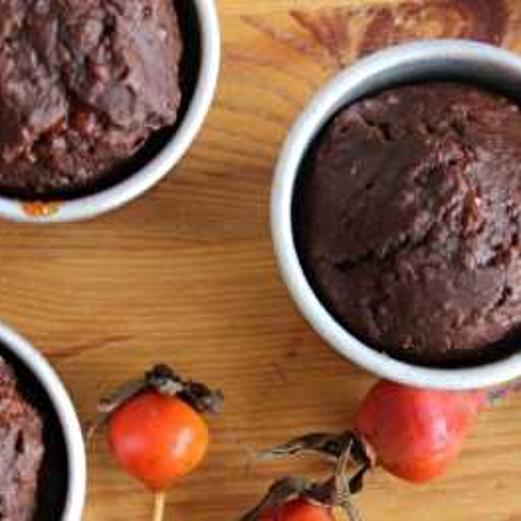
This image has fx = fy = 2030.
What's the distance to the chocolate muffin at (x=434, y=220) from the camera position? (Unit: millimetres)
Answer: ~420 mm
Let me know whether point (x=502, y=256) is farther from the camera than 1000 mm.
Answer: No
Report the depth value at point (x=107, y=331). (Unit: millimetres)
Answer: ~466 mm
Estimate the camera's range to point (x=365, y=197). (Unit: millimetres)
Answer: ~426 mm
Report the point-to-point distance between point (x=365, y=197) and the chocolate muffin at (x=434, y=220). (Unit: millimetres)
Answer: ~16 mm
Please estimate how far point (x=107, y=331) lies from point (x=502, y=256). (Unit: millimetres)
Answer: ~96 mm
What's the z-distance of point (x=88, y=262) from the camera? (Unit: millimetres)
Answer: ~466 mm
